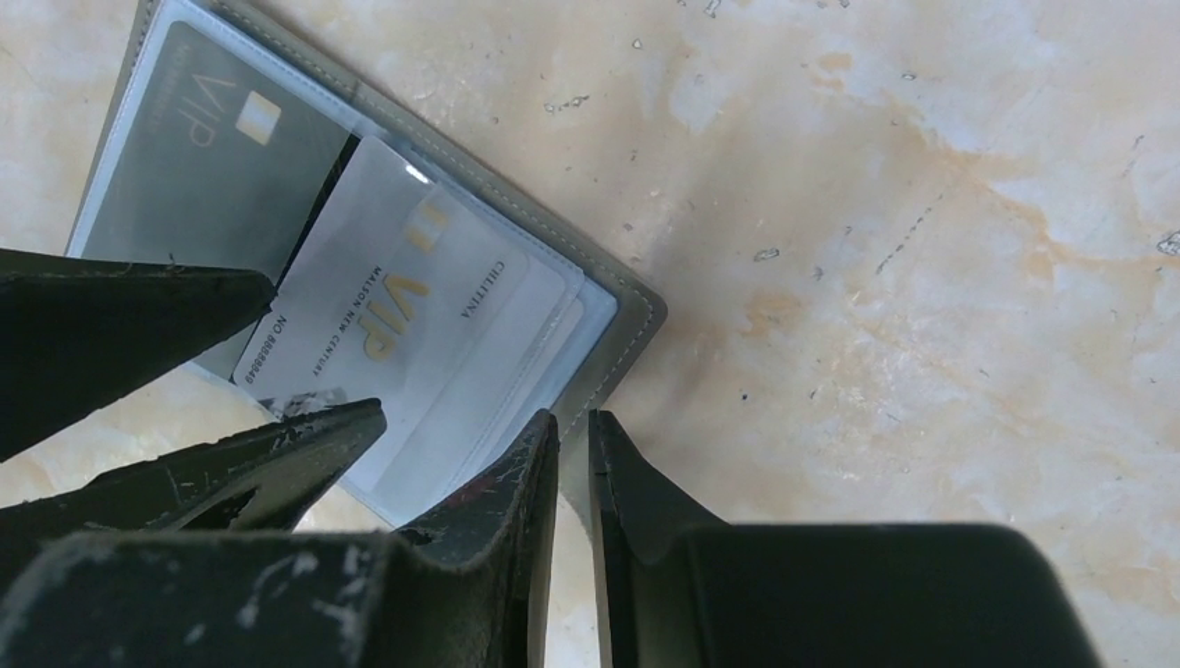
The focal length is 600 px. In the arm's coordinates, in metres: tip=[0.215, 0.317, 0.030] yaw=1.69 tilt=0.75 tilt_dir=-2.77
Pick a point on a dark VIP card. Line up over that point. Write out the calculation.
Dark VIP card: pixel (231, 153)
Where the gripper would land: (584, 409)
Offset right in the picture ~ -0.090 m
Offset up in the picture ~ 0.067 m
Picture right, in the arm's axes = (cos(yaw), sin(yaw)) = (cos(1.69), sin(1.69)) = (-0.119, 0.993)
Picture up, in the arm's axes = (-sin(yaw), cos(yaw)) = (-0.993, -0.119)
Move = offset right * picture right + offset up * picture up = -0.090 * (-0.119, 0.993) + 0.067 * (-0.993, -0.119) = (-0.056, -0.097) m
Goal = tip + move = (0.215, 0.317) + (-0.056, -0.097) = (0.159, 0.220) m
Length of the move = sqrt((-0.056)**2 + (-0.097)**2) = 0.112 m
Lined up before moving (within 0.02 m)? 0.112 >= 0.02, so no
